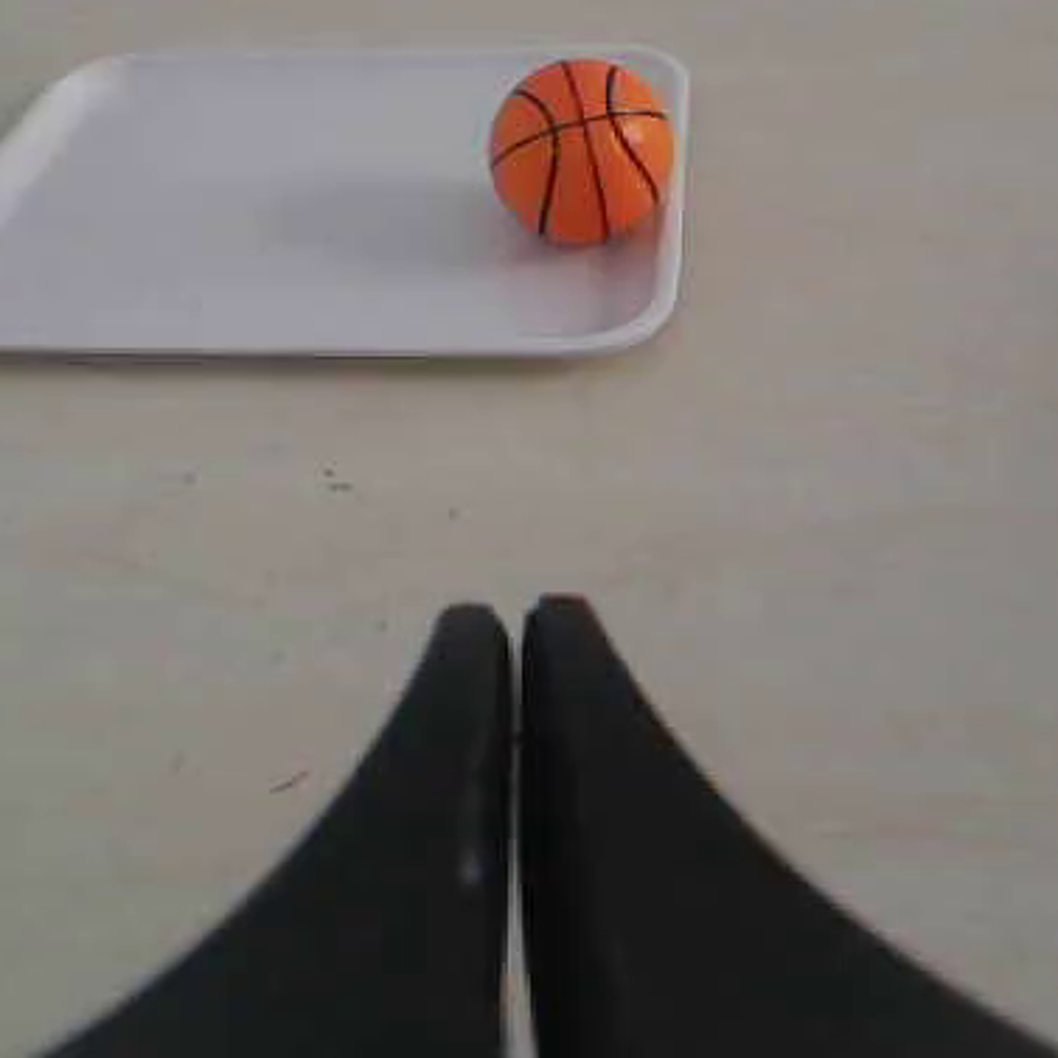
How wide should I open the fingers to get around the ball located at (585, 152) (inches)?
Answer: 2.3 inches, roughly.
